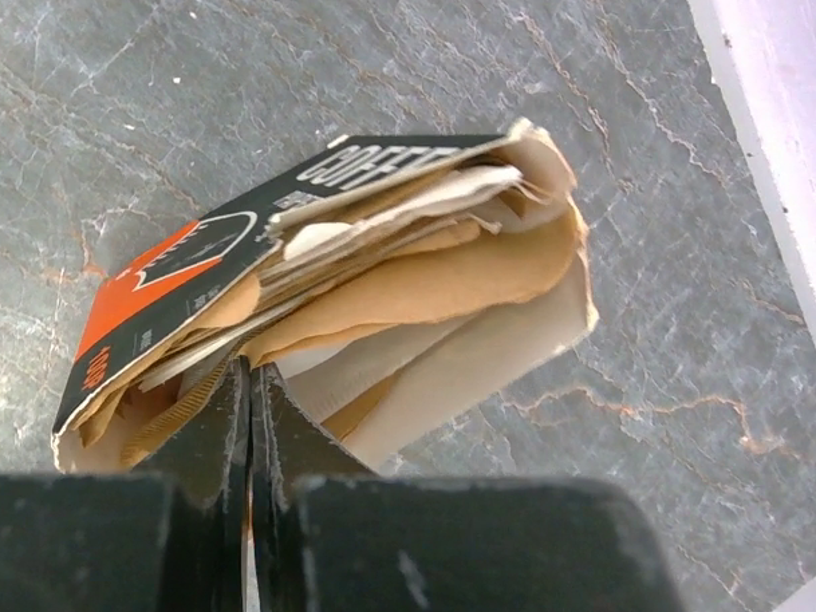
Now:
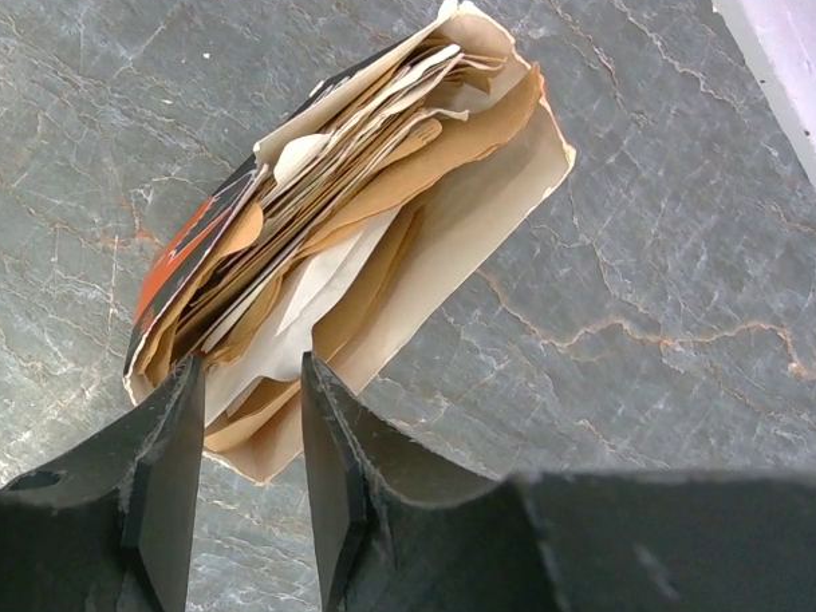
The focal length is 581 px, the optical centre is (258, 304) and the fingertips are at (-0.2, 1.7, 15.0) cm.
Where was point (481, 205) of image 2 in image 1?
[484, 327]
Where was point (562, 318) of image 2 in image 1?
[527, 381]
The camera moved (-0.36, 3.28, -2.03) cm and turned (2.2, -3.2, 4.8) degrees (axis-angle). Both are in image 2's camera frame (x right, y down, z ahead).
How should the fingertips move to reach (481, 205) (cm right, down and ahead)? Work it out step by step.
Match in image 1: (484, 327)
Lens distortion: small
Without the rotation = (484, 327) rotated by (-2.2, 3.2, -4.8) degrees = (525, 329)
Parallax in y = 329 - 205 = 124 px
Pixels from centre = 329 - 304 = 25 px
Depth = (focal length · move down - pixels from centre · move ahead) / parallax = (581 · 3.28 - 25 · (-2.03)) / 124 = (1905.68 - (-50.75)) / 124 = 1956.43 / 124 = 15.8 cm
Right of the camera = (x - centre x) · depth / focal length = (481 - 258) · 15.8 / 581 = 6.1 cm
Down from the camera = (y - centre y) · depth / focal length = (205 - 304) · 15.8 / 581 = -2.7 cm
From the fingertips = (right, down, depth) - fingertips = (6.1, -2.7, 15.8) - (-0.2, 1.7, 15.0) = (6.3, -4.4, 0.8) cm
Between the fingers? no
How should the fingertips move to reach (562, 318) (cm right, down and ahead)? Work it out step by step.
Match in image 1: (527, 381)
Lens distortion: small
Without the rotation = (527, 381) rotated by (-2.2, 3.2, -4.8) degrees = (576, 381)
Parallax in y = 381 - 318 = 63 px
Pixels from centre = 381 - 304 = 77 px
Depth = (focal length · move down - pixels from centre · move ahead) / parallax = (581 · 3.28 - 77 · (-2.03)) / 63 = (1905.68 - (-156.31)) / 63 = 2061.99 / 63 = 32.7 cm
Right of the camera = (x - centre x) · depth / focal length = (562 - 258) · 32.7 / 581 = 17.1 cm
Down from the camera = (y - centre y) · depth / focal length = (318 - 304) · 32.7 / 581 = 0.8 cm
From the fingertips = (right, down, depth) - fingertips = (17.1, 0.8, 32.7) - (-0.2, 1.7, 15.0) = (17.3, -0.9, 17.7) cm
Between the fingers? no
